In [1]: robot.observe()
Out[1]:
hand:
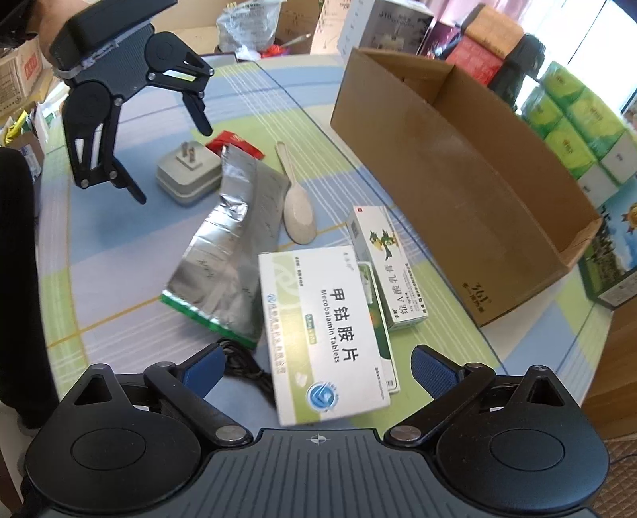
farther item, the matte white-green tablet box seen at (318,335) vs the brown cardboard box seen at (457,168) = the brown cardboard box
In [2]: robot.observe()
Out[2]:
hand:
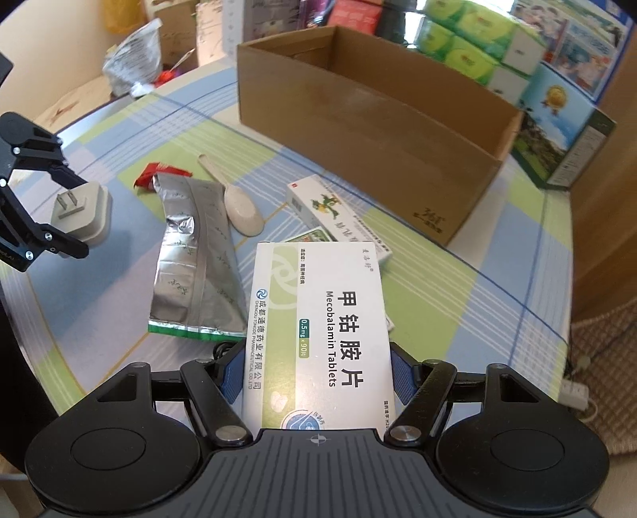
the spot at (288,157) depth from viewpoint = 36.4 centimeters
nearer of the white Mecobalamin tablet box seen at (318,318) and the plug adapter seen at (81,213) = the white Mecobalamin tablet box
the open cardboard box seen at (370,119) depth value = 26.0 centimeters
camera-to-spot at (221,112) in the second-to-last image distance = 36.2 centimeters
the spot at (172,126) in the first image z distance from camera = 32.9 centimeters
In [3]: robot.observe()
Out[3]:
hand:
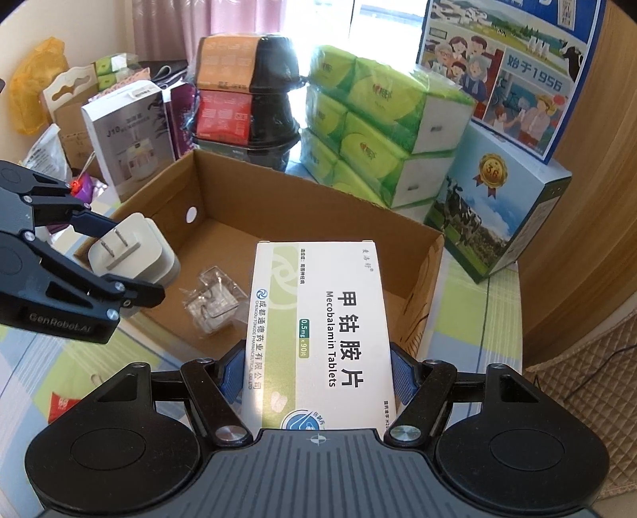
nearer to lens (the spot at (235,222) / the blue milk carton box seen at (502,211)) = the blue milk carton box seen at (502,211)
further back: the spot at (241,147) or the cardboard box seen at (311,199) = the spot at (241,147)
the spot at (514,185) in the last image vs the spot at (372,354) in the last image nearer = the spot at (372,354) in the last image
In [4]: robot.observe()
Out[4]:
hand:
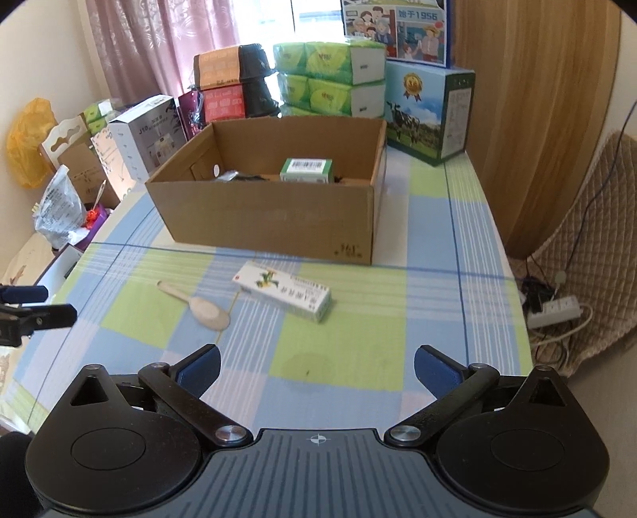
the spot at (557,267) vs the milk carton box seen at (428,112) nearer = the milk carton box seen at (428,112)
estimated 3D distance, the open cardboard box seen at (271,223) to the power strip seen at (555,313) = 69.5 centimeters
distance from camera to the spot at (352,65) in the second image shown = 41.8 centimeters
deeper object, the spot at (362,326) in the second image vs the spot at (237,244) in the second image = the spot at (237,244) in the second image
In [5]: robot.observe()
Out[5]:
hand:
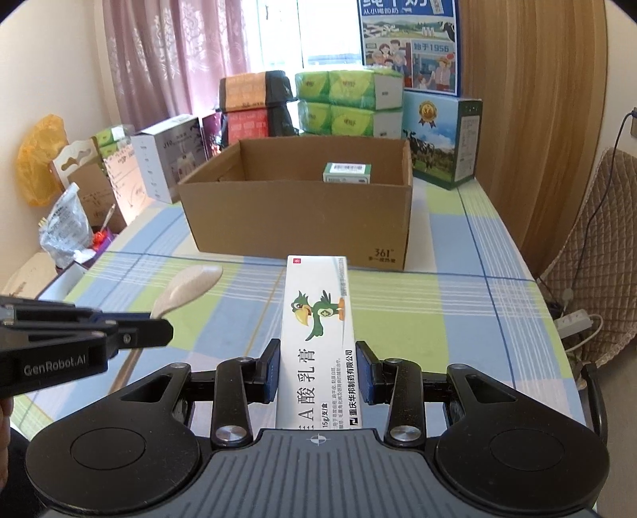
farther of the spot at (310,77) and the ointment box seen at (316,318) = the spot at (310,77)
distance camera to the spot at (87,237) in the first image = 23.2 centimeters
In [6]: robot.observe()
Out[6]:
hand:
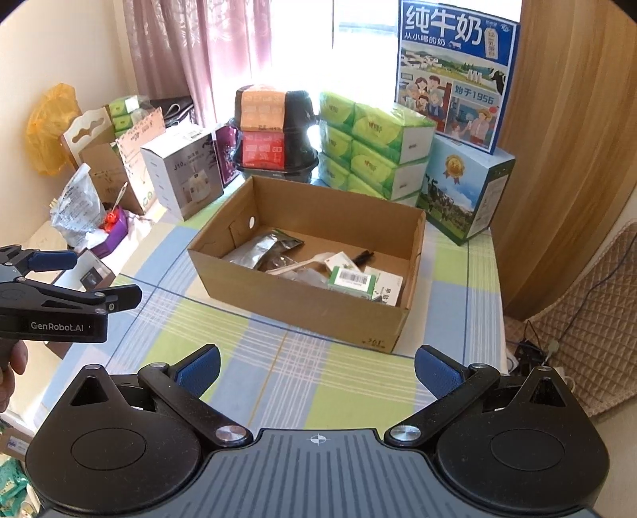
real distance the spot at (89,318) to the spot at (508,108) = 75.6 centimeters
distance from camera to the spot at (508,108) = 48.0 centimeters
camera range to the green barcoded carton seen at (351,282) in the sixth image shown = 36.5 centimeters
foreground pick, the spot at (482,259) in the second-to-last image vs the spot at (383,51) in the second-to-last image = the spot at (482,259) in the second-to-last image
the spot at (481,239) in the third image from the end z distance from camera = 41.9 centimeters
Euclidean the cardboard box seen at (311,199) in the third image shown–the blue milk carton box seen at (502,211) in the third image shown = 25.1 centimeters
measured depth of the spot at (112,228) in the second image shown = 27.5 centimeters
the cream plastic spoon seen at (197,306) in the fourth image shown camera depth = 36.5 centimeters
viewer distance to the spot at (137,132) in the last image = 103.6 centimeters
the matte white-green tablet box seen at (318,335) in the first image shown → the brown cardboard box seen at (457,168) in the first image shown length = 19.3 centimeters
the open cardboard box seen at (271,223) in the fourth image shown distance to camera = 38.6 centimeters
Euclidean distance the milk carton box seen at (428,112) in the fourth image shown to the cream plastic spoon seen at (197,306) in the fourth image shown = 52.3 centimeters
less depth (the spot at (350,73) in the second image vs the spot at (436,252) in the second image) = the spot at (436,252) in the second image
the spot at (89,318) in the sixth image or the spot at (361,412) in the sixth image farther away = the spot at (361,412) in the sixth image
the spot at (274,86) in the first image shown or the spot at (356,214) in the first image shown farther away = the spot at (274,86) in the first image shown
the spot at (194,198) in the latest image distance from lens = 64.9 centimeters
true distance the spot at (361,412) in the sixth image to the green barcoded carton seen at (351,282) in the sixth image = 19.2 centimeters
